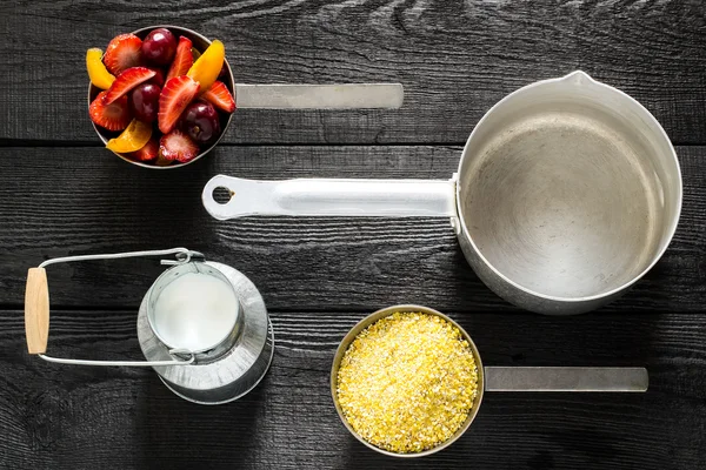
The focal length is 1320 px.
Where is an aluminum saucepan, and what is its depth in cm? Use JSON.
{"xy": [524, 195], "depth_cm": 91.5}
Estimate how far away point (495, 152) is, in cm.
91.8
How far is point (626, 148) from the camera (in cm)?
91.2
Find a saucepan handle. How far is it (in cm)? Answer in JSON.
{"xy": [330, 196], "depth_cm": 82.0}
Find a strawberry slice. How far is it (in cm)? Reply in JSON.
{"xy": [174, 101], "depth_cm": 85.5}
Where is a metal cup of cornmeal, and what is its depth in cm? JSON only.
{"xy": [407, 381], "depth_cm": 86.4}
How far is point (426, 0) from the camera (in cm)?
93.6
